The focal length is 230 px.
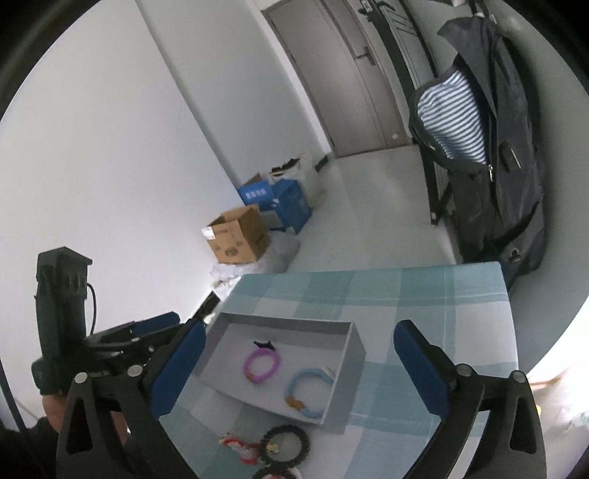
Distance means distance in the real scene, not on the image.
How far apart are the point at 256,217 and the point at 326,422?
996 mm

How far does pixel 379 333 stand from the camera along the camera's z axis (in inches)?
9.24

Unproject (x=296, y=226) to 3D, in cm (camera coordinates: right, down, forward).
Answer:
(-2.8, -17.8, 136.4)

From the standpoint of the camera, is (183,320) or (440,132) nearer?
(440,132)

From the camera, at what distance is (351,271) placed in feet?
1.090

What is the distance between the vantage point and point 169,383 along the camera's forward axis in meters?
0.065

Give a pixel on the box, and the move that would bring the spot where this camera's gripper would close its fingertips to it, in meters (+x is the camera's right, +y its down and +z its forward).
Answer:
(280, 325), offset (-0.024, 0.040, 0.113)

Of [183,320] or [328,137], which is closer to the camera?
[183,320]

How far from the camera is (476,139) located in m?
0.211

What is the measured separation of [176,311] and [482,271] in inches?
45.74

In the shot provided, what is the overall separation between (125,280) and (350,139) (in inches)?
90.95

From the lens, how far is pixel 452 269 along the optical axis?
0.813ft

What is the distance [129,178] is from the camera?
2.522 ft

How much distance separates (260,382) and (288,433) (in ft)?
0.249

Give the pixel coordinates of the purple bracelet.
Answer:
[261,365]

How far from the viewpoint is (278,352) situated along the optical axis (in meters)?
0.263

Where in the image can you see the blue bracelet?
[308, 392]

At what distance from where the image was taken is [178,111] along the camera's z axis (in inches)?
36.06

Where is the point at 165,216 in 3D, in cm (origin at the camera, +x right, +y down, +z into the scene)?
(-64.9, -18.6, 94.3)

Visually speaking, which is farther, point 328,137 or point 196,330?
point 328,137
